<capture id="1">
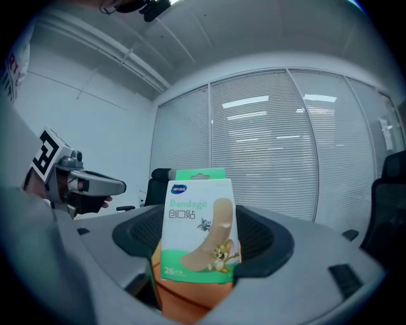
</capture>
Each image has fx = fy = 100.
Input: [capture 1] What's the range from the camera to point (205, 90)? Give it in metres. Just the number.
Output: 1.267
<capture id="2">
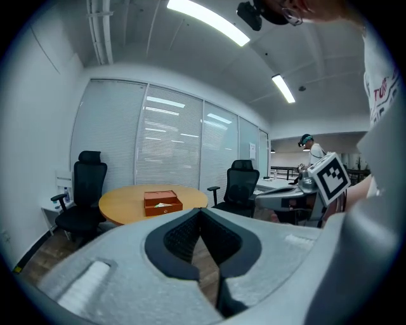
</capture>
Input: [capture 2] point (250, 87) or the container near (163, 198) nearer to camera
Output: container near (163, 198)
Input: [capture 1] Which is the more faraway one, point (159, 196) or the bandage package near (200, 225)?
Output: point (159, 196)
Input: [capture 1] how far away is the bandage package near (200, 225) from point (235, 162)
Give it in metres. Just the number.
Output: 0.943
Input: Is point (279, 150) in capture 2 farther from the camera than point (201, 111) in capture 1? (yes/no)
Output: Yes
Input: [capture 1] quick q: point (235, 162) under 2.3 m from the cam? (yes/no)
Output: Yes
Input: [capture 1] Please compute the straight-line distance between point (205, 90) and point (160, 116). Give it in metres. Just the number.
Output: 0.972
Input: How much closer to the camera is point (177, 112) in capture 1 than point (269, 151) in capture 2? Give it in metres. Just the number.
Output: 2.093
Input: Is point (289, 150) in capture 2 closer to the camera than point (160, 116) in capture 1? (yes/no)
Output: No
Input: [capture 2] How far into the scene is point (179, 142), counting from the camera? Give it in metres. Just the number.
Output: 1.645
